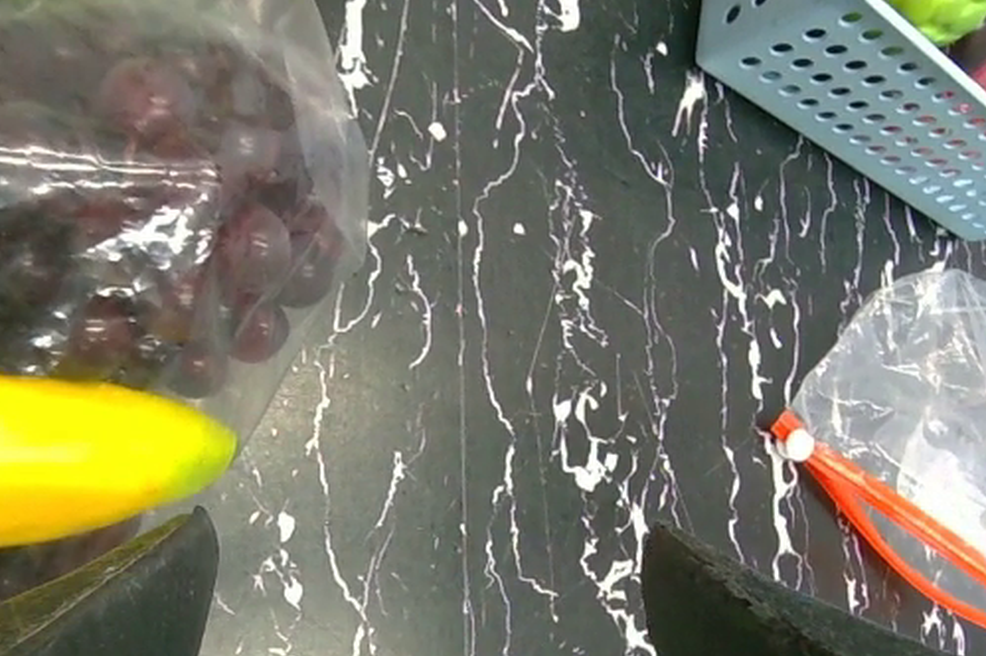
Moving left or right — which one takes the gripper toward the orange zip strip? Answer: right
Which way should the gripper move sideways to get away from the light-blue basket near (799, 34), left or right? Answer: left
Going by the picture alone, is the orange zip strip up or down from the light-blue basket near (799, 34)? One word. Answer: down
